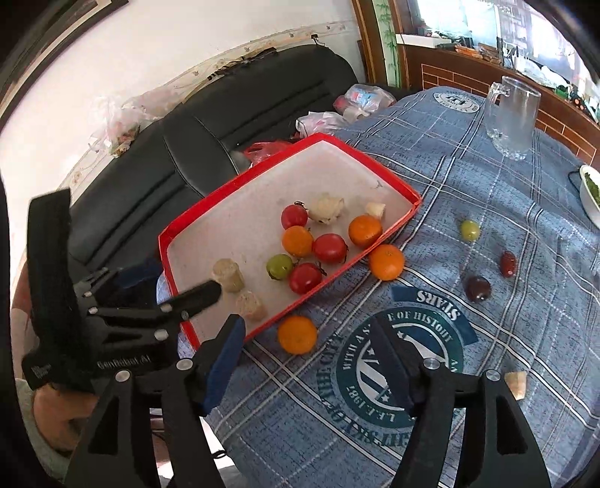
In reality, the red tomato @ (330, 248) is 36 millimeters wide.
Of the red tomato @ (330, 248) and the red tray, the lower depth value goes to the red tomato.
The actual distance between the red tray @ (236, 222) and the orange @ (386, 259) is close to 199 millimeters.
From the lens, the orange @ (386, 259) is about 211 millimeters away.
